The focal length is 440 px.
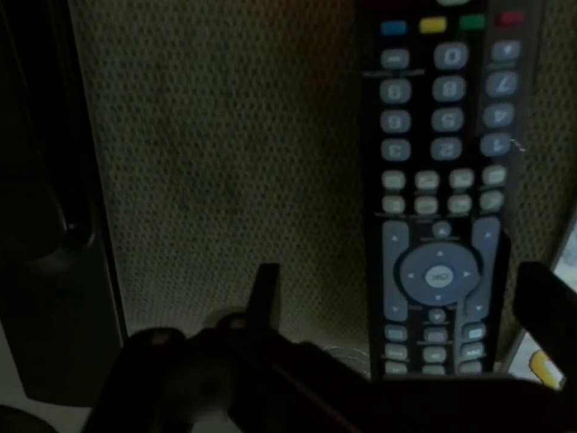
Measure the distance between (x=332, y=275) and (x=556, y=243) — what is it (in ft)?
0.29

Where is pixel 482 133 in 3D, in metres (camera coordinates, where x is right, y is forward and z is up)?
(0.055, 0.123, 0.024)

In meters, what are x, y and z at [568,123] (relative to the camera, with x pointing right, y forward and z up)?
(0.092, 0.140, 0.031)

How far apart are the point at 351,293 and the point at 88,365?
0.389 feet

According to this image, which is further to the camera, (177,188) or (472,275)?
(177,188)

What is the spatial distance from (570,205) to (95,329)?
7.49 inches

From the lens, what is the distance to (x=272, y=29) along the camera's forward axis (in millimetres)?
139

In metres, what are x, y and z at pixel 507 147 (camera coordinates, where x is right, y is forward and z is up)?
(0.063, 0.124, 0.020)

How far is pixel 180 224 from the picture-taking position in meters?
0.17

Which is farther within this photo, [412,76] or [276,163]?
[276,163]

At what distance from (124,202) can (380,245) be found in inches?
3.83

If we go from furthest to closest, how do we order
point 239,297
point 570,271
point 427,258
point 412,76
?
point 239,297 > point 570,271 > point 427,258 > point 412,76

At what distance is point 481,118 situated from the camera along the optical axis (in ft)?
0.40

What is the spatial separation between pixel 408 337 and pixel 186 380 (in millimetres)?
88

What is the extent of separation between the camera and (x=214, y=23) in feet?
0.46

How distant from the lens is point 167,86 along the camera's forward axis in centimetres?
15.0

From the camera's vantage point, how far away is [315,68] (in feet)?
0.47

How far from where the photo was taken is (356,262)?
6.97 inches

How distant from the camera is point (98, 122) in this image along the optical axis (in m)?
0.16

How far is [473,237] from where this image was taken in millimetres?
139

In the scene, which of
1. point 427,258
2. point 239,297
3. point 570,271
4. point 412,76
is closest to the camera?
point 412,76

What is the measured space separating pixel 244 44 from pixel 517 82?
0.271ft

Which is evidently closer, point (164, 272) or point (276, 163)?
point (276, 163)
